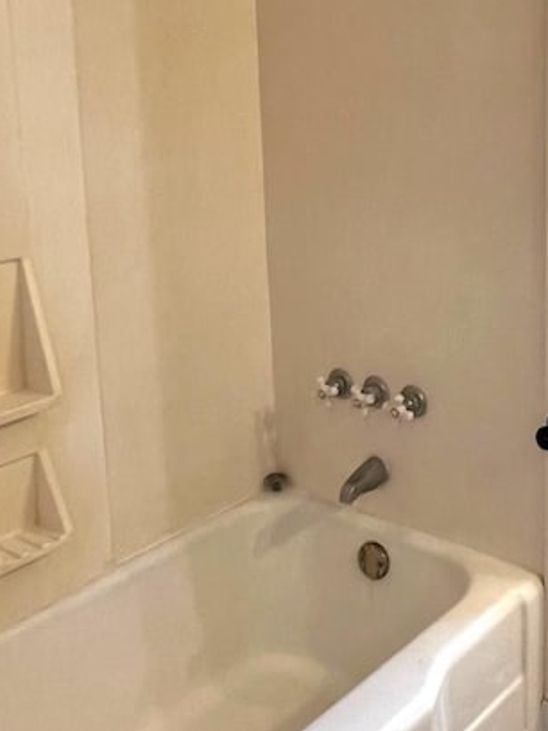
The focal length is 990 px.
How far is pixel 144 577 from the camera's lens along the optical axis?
6.80 ft

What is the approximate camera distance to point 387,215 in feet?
6.48

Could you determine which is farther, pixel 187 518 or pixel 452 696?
pixel 187 518

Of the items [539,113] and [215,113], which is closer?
[539,113]

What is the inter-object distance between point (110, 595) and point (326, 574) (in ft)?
1.58

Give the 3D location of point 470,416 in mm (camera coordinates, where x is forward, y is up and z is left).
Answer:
(1957, -97, -387)

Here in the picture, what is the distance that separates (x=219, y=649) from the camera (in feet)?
7.32

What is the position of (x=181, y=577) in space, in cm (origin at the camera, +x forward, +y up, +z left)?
(215, -43, 19)

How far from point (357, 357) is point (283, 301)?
0.23 m

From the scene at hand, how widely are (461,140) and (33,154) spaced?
779mm

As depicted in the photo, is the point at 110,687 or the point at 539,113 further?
the point at 110,687

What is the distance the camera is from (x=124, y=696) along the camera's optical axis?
206cm

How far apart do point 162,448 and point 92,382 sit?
9.6 inches

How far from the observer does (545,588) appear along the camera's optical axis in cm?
193

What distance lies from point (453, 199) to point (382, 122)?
0.73ft

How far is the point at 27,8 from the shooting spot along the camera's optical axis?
1.67 metres

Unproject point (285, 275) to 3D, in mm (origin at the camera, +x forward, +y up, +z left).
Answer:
(2213, 205, -27)

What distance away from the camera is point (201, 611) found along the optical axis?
86.5 inches

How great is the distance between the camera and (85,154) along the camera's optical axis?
5.99ft

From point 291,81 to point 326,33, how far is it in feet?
0.47

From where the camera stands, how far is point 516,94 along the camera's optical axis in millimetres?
1704
